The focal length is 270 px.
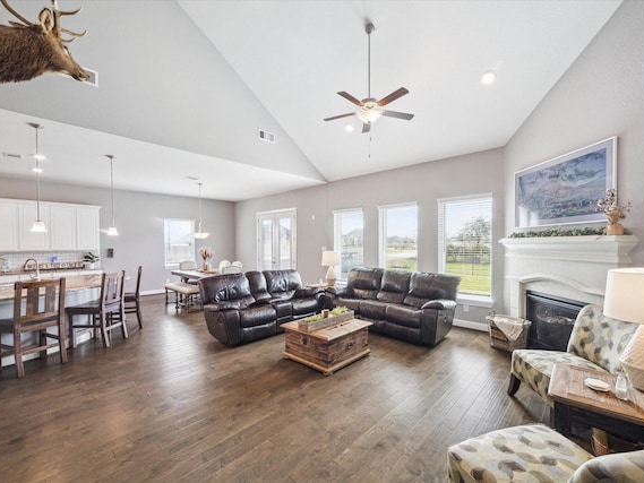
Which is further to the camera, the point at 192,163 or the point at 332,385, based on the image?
the point at 192,163

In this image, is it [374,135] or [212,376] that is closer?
[212,376]

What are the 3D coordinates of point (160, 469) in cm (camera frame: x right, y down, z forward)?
(-106, 151, 187)

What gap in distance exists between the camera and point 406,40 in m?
3.29

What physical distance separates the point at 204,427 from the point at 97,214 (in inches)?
281

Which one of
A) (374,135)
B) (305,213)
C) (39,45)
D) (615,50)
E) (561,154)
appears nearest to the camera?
(39,45)

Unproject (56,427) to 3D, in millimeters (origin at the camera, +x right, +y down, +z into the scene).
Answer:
(-2163, 1517, 2344)

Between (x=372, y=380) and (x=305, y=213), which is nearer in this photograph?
(x=372, y=380)

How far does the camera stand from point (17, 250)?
19.9 feet

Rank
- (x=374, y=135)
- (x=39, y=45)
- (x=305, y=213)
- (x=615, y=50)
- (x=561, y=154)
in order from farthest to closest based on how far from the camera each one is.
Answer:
(x=305, y=213) → (x=374, y=135) → (x=561, y=154) → (x=615, y=50) → (x=39, y=45)

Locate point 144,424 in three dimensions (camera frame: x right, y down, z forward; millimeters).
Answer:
(-1458, 1514, 2335)

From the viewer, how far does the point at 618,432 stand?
4.82ft

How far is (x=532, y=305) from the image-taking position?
3629 millimetres

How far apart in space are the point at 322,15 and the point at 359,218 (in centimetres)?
381

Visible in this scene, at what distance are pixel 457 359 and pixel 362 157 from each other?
13.0 feet

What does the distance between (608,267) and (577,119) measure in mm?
1661

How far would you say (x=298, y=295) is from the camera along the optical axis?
5232mm

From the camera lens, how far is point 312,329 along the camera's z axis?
11.1 feet

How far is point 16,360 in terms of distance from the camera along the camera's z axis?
125 inches

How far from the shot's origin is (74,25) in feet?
11.3

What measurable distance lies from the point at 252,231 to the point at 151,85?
5528 mm

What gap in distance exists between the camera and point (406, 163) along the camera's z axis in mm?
5354

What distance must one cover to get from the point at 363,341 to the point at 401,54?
12.3 feet
